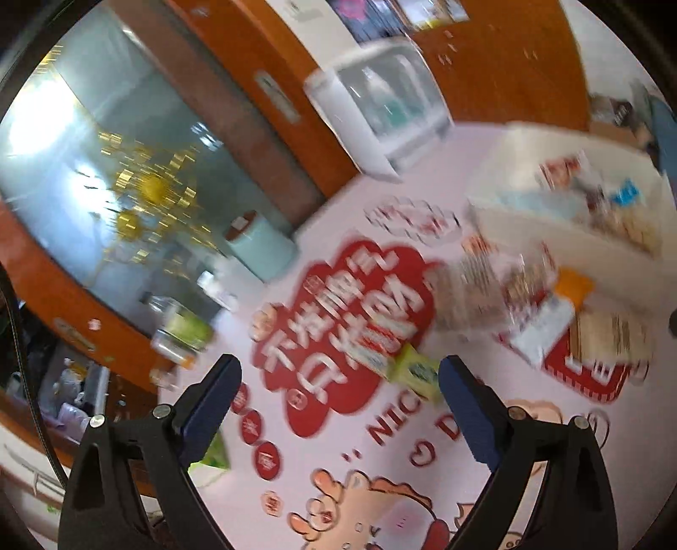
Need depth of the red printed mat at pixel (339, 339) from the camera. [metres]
I'd say 0.377m.

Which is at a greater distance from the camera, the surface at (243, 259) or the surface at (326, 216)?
The more distant is the surface at (326, 216).

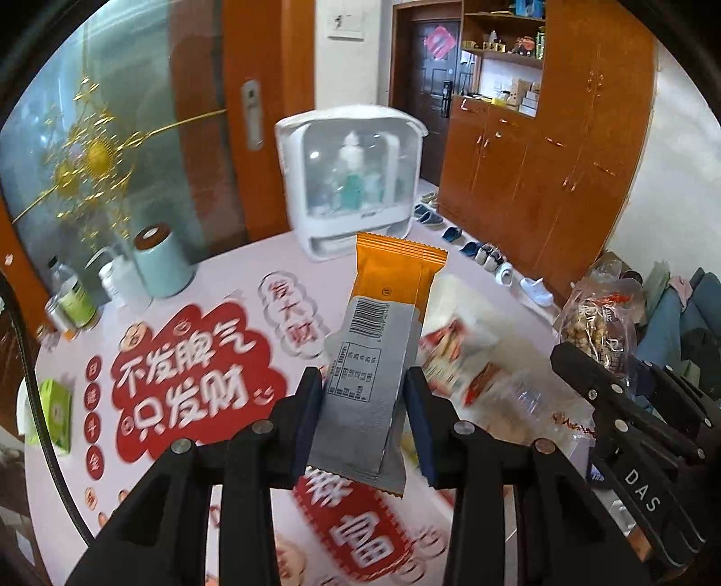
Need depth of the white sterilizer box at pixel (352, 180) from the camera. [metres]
I'd say 0.501m.

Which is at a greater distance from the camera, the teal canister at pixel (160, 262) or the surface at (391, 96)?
The more distant is the surface at (391, 96).

